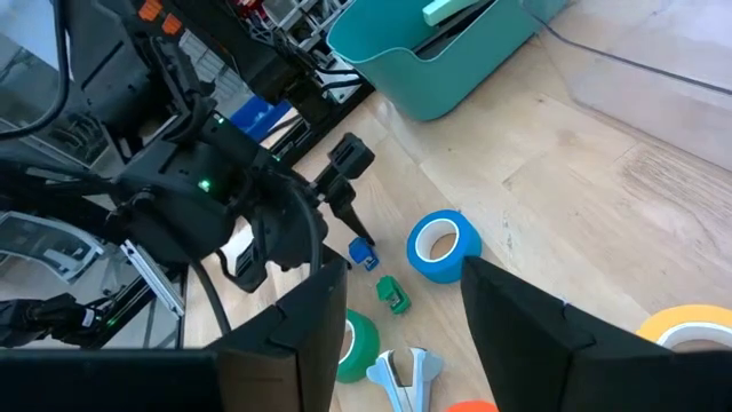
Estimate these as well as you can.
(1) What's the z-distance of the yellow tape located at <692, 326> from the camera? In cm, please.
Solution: 19.5cm
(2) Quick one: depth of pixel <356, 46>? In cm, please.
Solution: 51.7cm
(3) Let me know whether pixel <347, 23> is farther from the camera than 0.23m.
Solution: yes
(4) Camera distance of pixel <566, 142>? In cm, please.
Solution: 32.7cm
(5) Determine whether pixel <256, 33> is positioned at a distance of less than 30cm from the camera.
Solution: no
